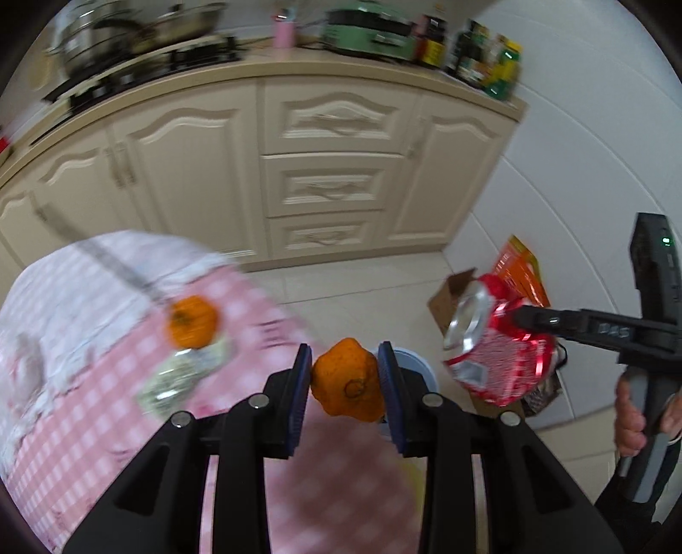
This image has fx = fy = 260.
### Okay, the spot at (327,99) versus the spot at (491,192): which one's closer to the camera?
The spot at (327,99) is closer to the camera.

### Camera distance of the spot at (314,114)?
Close to 0.543m.

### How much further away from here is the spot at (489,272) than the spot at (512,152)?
Just about 0.243m.

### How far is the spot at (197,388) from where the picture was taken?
0.142m, roughly.

